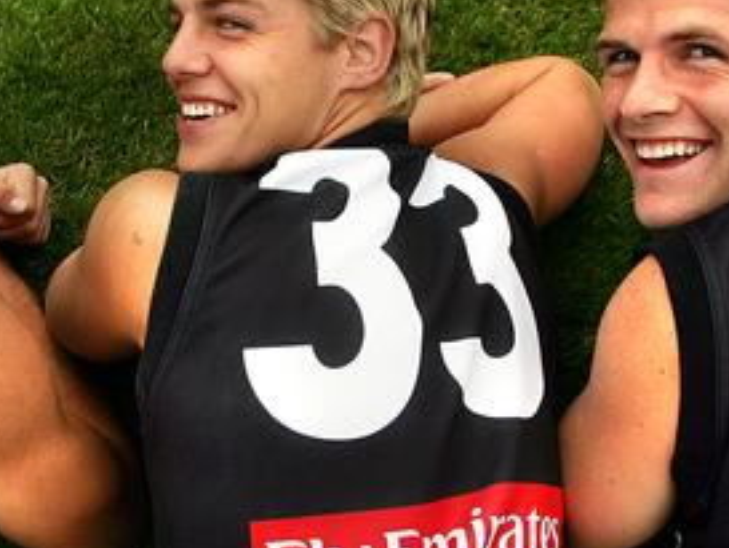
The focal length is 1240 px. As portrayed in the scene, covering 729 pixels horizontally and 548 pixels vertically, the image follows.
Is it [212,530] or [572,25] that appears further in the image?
[572,25]

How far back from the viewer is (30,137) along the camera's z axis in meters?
3.49

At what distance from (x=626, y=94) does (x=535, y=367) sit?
2.07ft

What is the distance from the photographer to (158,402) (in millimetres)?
2236

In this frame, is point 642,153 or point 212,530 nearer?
point 212,530

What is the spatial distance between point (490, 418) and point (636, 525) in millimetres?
402

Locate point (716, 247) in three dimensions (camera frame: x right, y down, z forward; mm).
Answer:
(631, -50, 2277)

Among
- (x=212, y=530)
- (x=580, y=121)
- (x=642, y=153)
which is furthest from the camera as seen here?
(x=580, y=121)

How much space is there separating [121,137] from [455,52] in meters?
1.00

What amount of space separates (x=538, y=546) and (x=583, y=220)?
1.29 meters

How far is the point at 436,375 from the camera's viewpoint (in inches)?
87.9

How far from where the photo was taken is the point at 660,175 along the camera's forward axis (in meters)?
2.60

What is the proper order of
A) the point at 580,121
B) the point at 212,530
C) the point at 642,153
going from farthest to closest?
the point at 580,121, the point at 642,153, the point at 212,530

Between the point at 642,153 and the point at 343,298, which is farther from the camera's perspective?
the point at 642,153

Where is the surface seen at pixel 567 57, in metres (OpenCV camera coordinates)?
(0.58, -0.62, 3.59)

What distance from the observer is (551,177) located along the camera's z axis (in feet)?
10.2

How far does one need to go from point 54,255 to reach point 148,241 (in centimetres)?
107

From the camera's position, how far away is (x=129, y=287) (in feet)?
8.04

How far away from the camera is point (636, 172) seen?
104 inches

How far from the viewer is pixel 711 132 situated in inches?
101

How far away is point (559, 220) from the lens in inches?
134

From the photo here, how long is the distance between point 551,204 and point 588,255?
29 cm

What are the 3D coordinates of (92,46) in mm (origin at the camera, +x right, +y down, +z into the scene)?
(-799, -665, 3581)
